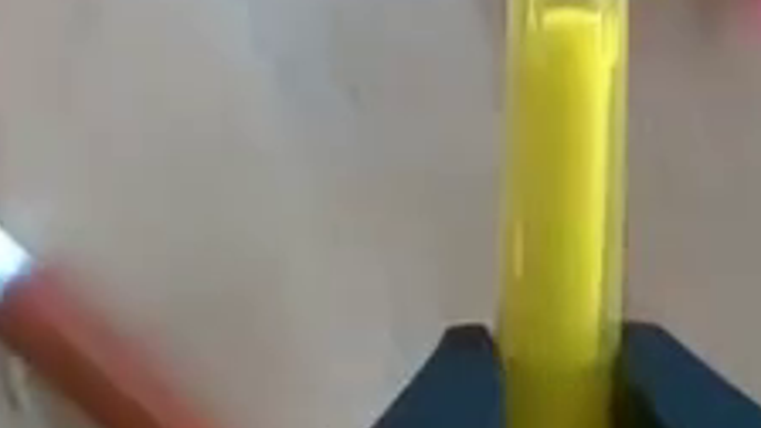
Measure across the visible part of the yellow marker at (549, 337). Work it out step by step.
Real span ~ 1.1 cm
Endpoints: (497, 338), (616, 337)
Apparent span = sqrt((616 - 497)**2 + (338 - 337)**2) = 119 px
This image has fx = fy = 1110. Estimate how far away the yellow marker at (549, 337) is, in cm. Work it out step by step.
Depth = focal length * real span / apparent span = 1110 * 1.1 / 119 = 10.3 cm
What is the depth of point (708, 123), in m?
0.161
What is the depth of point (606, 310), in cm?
10.0
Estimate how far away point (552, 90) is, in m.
0.099
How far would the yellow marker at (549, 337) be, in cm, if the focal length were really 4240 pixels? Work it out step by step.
Depth = focal length * real span / apparent span = 4240 * 1.1 / 119 = 39.2 cm
